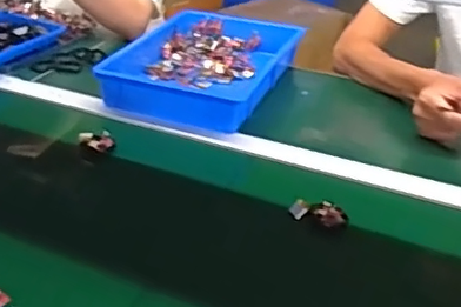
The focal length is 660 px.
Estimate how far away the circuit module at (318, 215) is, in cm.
79.4
